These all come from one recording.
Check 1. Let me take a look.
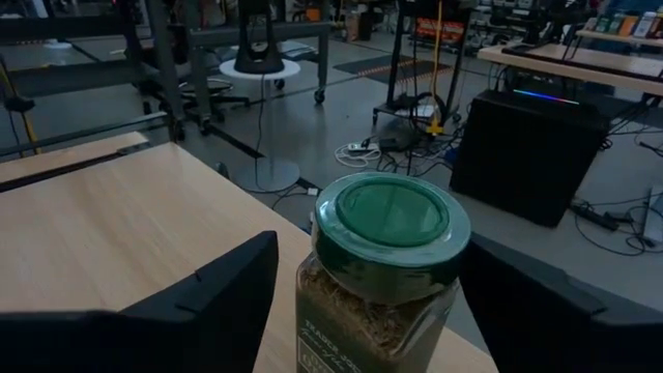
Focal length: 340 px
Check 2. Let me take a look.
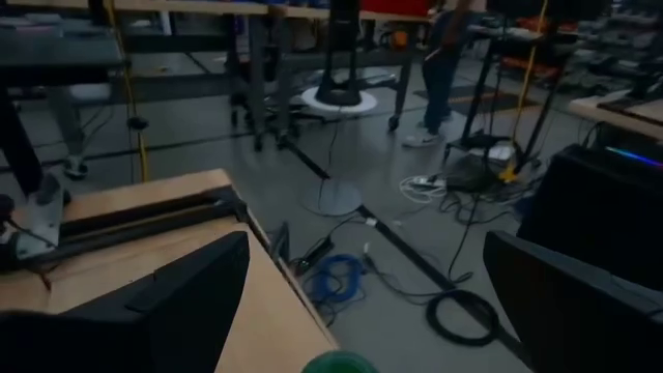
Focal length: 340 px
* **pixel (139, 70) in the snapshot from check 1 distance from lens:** 238.5cm
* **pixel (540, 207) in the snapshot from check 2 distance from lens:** 172.9cm
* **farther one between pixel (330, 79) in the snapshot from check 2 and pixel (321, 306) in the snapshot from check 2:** pixel (330, 79) in the snapshot from check 2
